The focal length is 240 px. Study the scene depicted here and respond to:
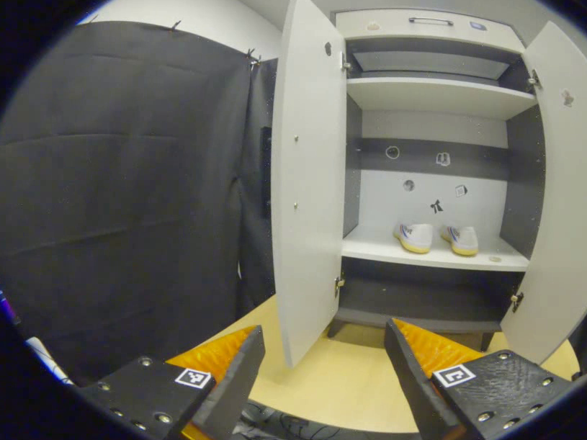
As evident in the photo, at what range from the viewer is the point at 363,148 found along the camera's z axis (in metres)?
0.747

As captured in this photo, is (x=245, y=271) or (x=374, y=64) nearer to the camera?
(x=374, y=64)

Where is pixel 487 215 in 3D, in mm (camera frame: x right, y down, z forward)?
(656, -9, 578)

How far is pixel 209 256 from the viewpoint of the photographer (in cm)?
114.8

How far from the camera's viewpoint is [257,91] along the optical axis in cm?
118.2

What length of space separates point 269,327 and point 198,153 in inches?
36.30

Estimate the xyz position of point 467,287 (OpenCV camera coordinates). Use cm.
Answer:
(65.3, 30.7, 65.5)

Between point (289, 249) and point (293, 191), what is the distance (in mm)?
95

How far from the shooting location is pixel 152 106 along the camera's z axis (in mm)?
733

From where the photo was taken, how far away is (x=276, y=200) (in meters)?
0.298

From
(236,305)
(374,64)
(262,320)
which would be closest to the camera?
(374,64)

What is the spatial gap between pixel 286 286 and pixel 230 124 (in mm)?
1143

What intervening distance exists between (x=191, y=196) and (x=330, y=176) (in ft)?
2.644

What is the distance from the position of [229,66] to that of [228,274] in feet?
4.582

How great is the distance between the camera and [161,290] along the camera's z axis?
0.907 metres

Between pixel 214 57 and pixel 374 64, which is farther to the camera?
pixel 214 57

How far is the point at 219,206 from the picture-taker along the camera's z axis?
1.175 m

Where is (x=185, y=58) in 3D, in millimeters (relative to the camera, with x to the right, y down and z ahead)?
(-573, -887, 769)

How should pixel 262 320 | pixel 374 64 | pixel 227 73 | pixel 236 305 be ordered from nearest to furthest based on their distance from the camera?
1. pixel 374 64
2. pixel 262 320
3. pixel 227 73
4. pixel 236 305

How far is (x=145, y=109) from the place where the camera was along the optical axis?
0.710 m

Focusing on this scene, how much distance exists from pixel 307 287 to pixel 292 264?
0.097 meters

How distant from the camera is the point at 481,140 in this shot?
0.535m

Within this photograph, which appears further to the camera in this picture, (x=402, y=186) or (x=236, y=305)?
(x=236, y=305)
